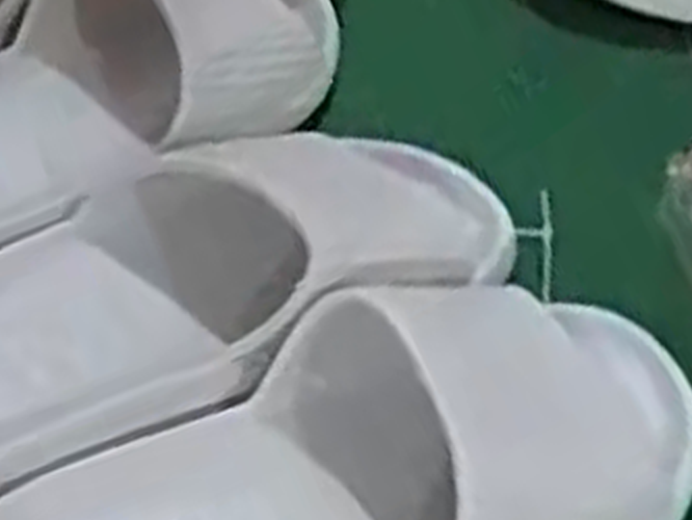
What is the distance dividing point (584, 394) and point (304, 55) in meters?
0.213

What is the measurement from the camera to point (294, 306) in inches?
19.53

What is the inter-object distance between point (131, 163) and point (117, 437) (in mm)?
124

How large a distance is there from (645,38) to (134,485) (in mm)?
411

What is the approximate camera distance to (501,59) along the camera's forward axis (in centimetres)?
76.0

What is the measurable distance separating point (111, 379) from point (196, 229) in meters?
0.084

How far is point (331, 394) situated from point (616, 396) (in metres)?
0.103

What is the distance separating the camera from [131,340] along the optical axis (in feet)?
1.677

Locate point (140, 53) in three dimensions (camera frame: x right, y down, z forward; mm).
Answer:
(-85, -86, 606)

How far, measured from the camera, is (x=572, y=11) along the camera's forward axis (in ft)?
2.524

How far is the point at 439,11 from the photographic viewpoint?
758 millimetres

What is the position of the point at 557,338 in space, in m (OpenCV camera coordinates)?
(0.076, 0.028, 0.550)

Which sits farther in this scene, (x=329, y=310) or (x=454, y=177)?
(x=454, y=177)

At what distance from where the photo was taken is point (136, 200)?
1.821ft

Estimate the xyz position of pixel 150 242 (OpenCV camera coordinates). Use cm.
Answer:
(-7.5, -0.7, 56.4)

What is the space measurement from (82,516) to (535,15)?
16.13 inches

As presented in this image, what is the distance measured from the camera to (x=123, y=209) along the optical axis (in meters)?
0.556

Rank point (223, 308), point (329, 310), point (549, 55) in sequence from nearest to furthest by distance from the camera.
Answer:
point (329, 310) → point (223, 308) → point (549, 55)

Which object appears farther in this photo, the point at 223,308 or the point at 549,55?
the point at 549,55

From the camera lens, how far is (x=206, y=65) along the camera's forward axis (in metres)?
0.599

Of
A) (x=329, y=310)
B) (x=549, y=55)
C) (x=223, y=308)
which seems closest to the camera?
(x=329, y=310)

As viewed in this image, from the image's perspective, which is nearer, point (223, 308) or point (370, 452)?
point (370, 452)

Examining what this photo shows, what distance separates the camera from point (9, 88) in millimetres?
595
